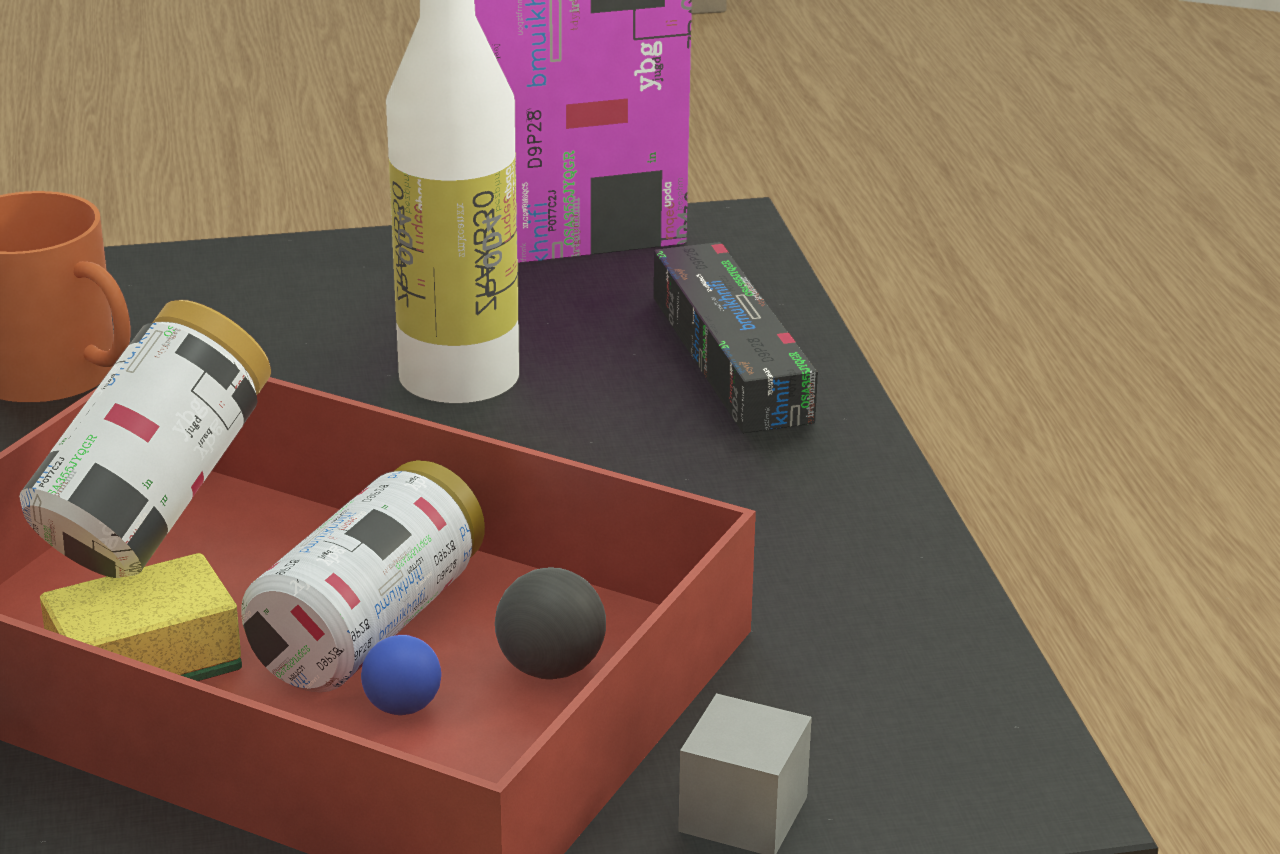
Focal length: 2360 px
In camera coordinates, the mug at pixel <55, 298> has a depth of 4.7ft.
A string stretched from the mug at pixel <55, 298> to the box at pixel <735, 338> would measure 1.4ft.
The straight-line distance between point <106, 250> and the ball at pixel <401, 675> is 2.0ft.
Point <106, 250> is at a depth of 5.4ft.
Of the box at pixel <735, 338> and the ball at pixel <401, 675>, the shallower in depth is the ball.
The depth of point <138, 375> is 3.9ft.
